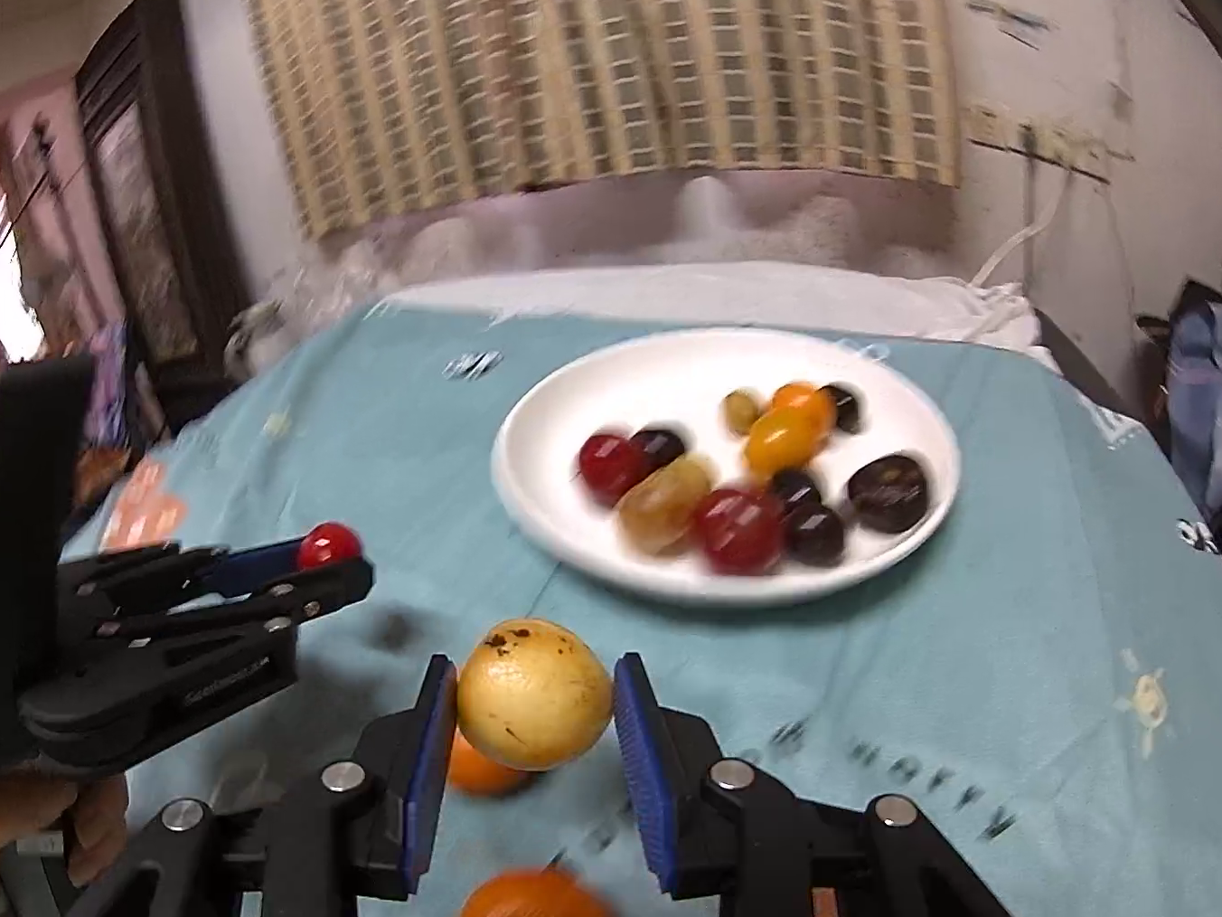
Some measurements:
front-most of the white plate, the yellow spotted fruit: The yellow spotted fruit.
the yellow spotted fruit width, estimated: 3.5 cm.
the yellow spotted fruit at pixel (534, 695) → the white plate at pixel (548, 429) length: 24.7 cm.
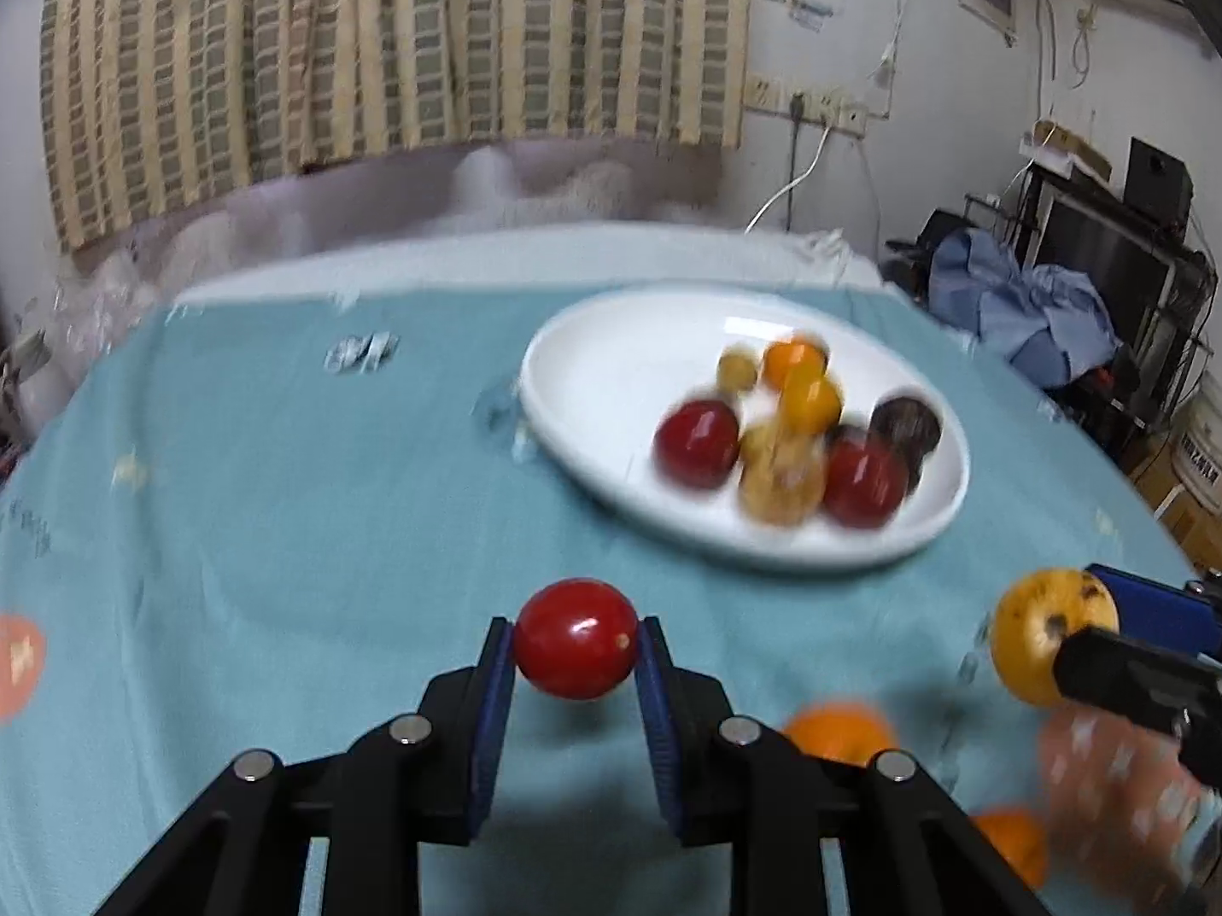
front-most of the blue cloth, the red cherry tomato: The red cherry tomato.
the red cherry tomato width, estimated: 2.6 cm.
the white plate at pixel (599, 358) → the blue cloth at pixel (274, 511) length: 20.6 cm.
